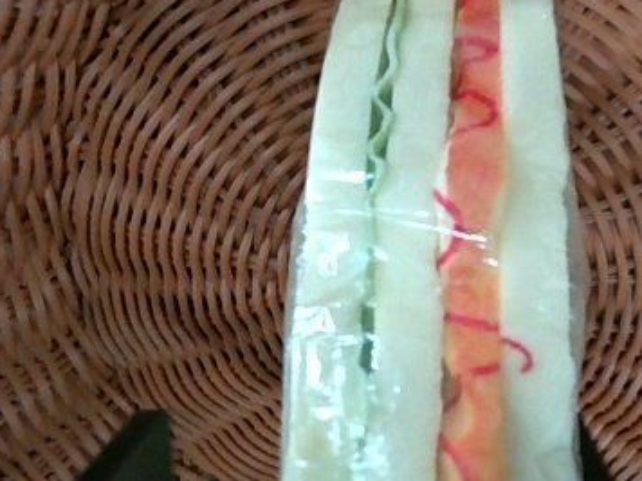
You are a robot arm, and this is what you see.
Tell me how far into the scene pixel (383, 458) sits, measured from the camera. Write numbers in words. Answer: Eleven centimetres
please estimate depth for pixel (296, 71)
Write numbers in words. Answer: Nineteen centimetres
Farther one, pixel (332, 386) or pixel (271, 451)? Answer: Pixel (271, 451)
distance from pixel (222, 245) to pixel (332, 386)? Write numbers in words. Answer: Ten centimetres
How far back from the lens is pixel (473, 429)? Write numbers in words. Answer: Eleven centimetres
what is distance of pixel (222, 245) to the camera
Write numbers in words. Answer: Twenty-one centimetres
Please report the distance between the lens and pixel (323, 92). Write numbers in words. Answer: Fourteen centimetres
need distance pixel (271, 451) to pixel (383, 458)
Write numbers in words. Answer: Thirteen centimetres
